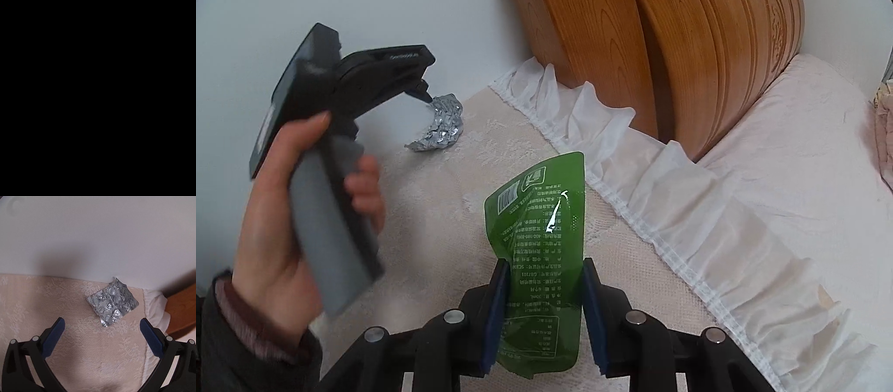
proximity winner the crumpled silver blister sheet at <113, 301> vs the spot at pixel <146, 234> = The spot at pixel <146, 234>.
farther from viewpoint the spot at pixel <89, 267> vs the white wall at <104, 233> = The spot at pixel <89, 267>.
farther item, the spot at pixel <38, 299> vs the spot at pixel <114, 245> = The spot at pixel <38, 299>.
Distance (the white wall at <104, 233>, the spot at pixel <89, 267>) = 78 mm.
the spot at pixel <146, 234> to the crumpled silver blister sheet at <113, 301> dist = 140 mm.
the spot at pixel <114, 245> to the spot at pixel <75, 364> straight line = 214 mm.
